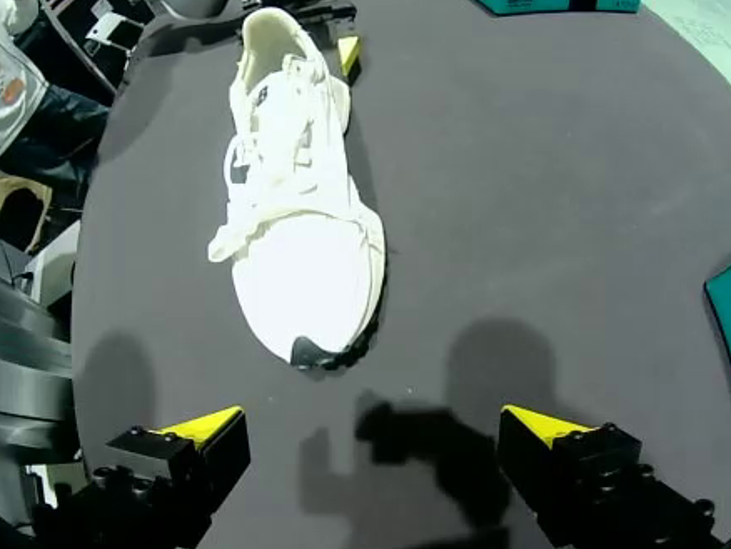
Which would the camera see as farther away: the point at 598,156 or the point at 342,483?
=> The point at 598,156.
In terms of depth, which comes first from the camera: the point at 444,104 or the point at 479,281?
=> The point at 479,281.
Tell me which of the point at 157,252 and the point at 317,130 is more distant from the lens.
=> The point at 157,252.
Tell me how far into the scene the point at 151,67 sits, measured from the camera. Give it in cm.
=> 49.5 cm.
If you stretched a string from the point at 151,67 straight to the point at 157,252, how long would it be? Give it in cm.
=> 46.2 cm.
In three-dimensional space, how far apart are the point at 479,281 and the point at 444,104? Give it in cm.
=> 17.9 cm.
